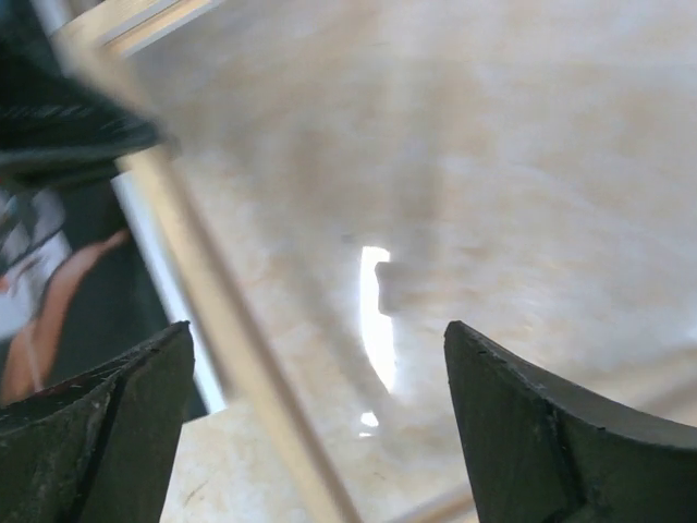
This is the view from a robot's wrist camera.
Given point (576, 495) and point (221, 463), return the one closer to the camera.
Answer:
Point (576, 495)
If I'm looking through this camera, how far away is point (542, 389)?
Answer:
Approx. 9.1 centimeters
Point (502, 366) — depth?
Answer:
Approx. 10.4 centimeters
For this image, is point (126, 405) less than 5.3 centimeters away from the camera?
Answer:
Nope
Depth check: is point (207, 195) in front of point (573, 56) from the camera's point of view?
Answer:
Nope
